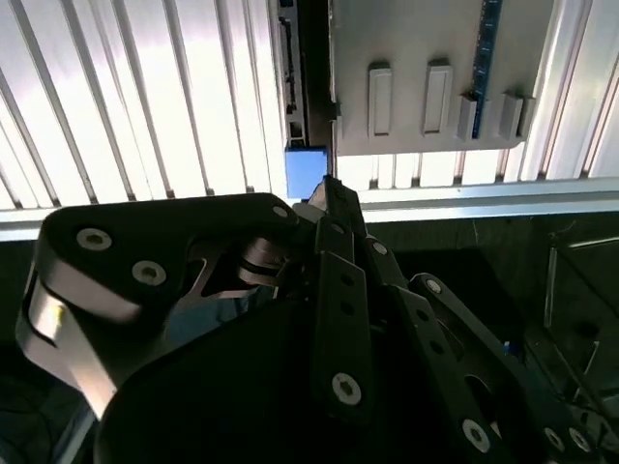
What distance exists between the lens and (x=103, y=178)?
0.368 meters

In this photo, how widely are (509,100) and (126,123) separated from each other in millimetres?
326

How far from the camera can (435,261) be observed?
4.253ft

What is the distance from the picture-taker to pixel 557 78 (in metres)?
0.311

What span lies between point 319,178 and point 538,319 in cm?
149.9

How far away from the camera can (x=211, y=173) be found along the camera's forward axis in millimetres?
364

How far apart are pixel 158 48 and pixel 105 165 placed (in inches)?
4.85

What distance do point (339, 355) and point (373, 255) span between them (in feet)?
0.168

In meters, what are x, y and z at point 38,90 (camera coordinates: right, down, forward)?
(-0.232, -0.120, 0.325)

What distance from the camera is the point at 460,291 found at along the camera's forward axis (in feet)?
3.817

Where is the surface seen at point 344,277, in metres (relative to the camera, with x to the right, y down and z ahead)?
(0.009, 0.012, 0.094)

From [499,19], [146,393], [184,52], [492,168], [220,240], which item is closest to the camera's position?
[146,393]

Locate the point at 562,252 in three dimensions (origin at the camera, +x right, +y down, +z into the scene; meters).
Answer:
(0.760, 0.069, 1.134)

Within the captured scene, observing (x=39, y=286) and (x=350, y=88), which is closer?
(x=39, y=286)

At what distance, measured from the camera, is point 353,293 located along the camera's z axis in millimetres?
90

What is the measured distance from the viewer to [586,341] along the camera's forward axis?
1359mm

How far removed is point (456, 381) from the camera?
2.99 inches

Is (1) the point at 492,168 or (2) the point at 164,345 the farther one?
(1) the point at 492,168

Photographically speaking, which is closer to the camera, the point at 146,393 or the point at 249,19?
the point at 146,393

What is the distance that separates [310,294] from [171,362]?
0.037 meters

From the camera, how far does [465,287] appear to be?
3.860ft

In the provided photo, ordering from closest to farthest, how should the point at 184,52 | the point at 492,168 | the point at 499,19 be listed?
the point at 499,19 < the point at 184,52 < the point at 492,168

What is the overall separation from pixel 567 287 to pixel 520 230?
22.7 cm
